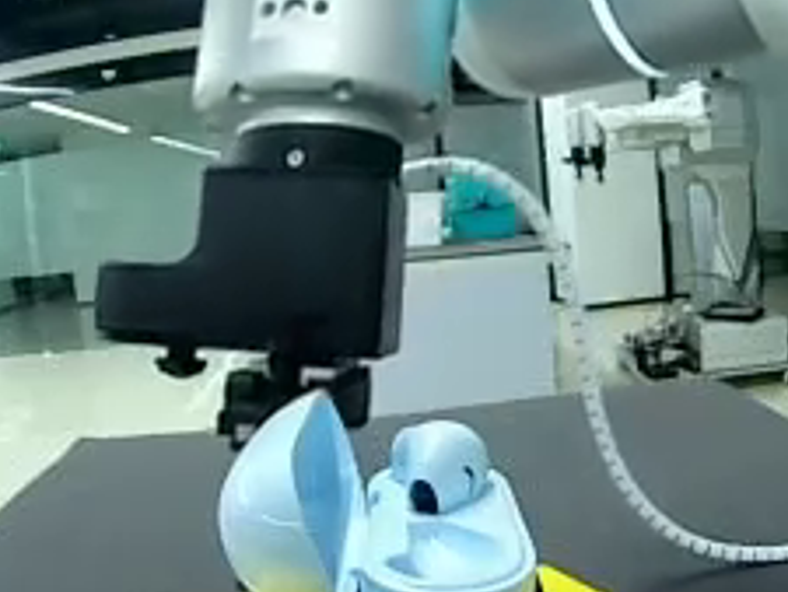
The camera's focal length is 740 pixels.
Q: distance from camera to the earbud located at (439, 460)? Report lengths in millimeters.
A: About 108 mm
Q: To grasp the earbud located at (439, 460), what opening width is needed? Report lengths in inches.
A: About 0.6 in
